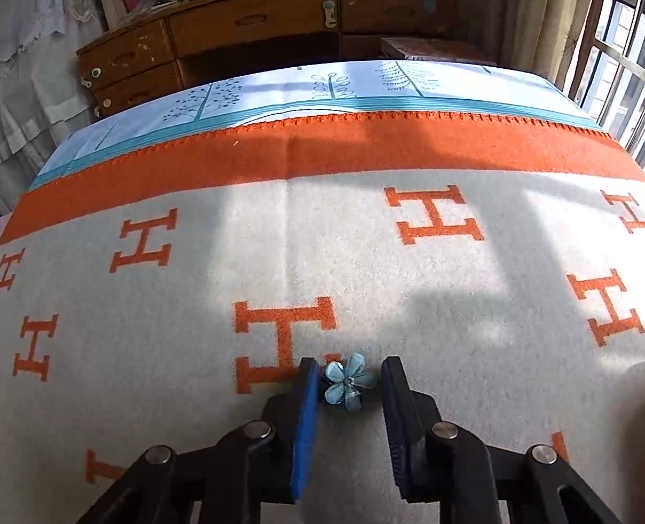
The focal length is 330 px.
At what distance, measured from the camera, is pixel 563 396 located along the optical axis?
0.107m

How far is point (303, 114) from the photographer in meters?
0.253

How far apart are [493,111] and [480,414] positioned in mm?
260

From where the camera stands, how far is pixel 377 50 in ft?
2.681

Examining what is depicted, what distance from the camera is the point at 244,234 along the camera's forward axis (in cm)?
17.6

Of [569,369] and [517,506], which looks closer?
[517,506]

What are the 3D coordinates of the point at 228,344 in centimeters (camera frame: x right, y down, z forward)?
(-4.2, 3.6, 13.8)

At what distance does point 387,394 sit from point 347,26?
977mm

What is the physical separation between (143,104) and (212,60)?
0.686m

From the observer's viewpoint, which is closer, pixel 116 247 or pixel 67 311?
pixel 67 311

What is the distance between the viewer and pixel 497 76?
0.306 m

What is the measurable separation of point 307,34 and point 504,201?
88.4 cm

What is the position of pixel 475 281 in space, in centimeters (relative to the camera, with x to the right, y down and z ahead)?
(7.3, 0.9, 14.6)

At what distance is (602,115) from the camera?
1.722 ft

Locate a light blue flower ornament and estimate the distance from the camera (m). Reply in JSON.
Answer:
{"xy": [349, 384], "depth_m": 0.116}

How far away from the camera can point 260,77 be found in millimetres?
321

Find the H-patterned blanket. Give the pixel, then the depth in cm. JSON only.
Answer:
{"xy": [400, 271], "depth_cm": 15.3}

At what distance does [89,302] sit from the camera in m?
0.159

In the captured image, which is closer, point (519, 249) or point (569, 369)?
point (569, 369)
